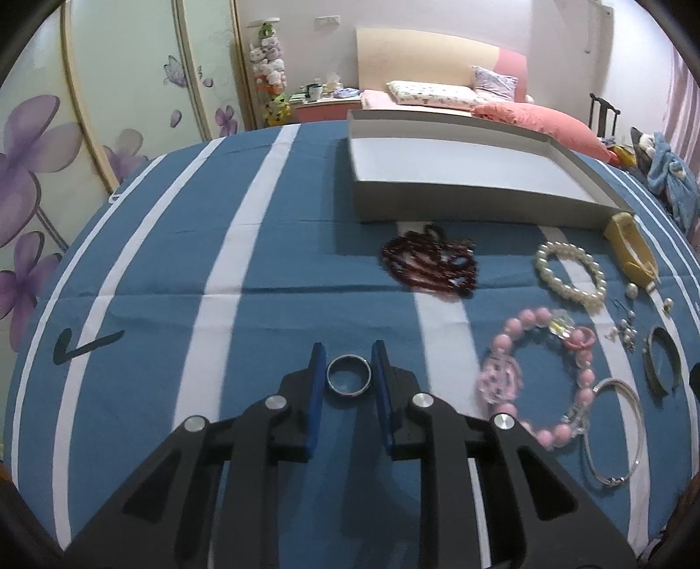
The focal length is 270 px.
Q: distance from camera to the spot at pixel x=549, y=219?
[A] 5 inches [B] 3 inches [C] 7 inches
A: C
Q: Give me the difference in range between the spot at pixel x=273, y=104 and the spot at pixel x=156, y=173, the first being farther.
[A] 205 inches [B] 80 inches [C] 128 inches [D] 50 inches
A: D
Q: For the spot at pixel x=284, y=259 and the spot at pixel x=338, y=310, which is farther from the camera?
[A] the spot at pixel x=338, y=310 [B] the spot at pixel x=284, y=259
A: B
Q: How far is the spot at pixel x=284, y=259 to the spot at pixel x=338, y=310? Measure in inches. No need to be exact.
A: 2 inches
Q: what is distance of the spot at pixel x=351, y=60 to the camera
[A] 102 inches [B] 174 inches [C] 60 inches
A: C
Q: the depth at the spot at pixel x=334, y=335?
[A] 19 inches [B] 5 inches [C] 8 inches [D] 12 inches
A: B
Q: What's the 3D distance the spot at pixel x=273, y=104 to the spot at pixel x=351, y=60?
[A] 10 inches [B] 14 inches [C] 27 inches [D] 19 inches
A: C
